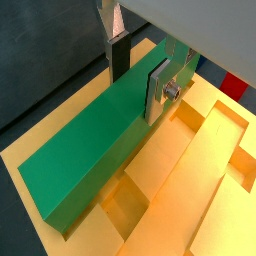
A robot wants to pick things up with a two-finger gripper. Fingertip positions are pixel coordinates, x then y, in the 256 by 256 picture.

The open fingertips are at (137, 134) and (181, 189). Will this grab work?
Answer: Yes

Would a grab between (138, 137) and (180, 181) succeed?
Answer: Yes

